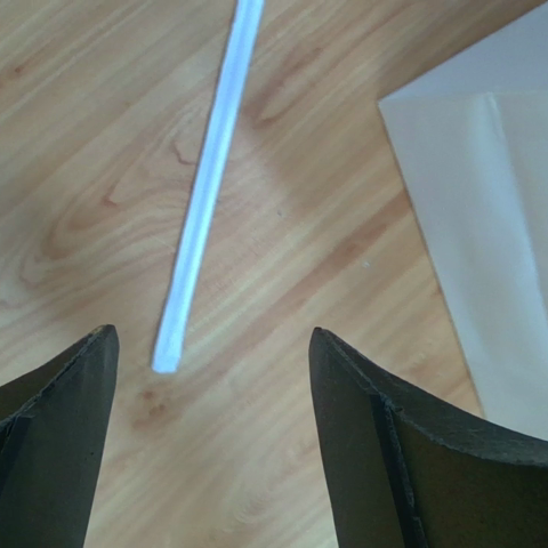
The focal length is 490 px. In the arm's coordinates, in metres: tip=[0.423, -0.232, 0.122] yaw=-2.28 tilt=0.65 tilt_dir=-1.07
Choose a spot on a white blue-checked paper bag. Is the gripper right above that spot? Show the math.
White blue-checked paper bag: at (541, 130)
Going straight down, the gripper lands at: (158, 256)
Error right in the picture ≈ 0.127 m
Error up in the picture ≈ 0.064 m
Picture right, in the arm's axes = (cos(yaw), sin(yaw)) = (cos(-2.28), sin(-2.28)) = (-0.651, -0.759)
Picture up, in the arm's axes = (-sin(yaw), cos(yaw)) = (0.759, -0.651)
Move = error right × picture right + error up × picture up = 0.127 × (-0.651, -0.759) + 0.064 × (0.759, -0.651) = (-0.034, -0.138) m
Goal = tip + move = (0.423, -0.232) + (-0.034, -0.138) = (0.389, -0.370) m
Length of the move = √((-0.034)² + (-0.138)²) = 0.142 m
Lined up (within 0.02 m)? 0.142 ≥ 0.02, so no
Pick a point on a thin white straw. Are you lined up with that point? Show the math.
Thin white straw: at (179, 280)
Going straight down, the gripper lands at: (158, 256)
Error right in the picture ≈ 0.011 m
Error up in the picture ≈ -0.013 m
Picture right, in the arm's axes = (cos(yaw), sin(yaw)) = (cos(-2.28), sin(-2.28)) = (-0.651, -0.759)
Picture up, in the arm's axes = (-sin(yaw), cos(yaw)) = (0.759, -0.651)
Move = error right × picture right + error up × picture up = 0.011 × (-0.651, -0.759) + (-0.013) × (0.759, -0.651) = (-0.017, 0.000) m
Goal = tip + move = (0.423, -0.232) + (-0.017, 0.000) = (0.406, -0.232) m
Length of the move = √((-0.017)² + 0.000²) = 0.017 m
Lined up (within 0.02 m)? 0.017 < 0.02, so yes
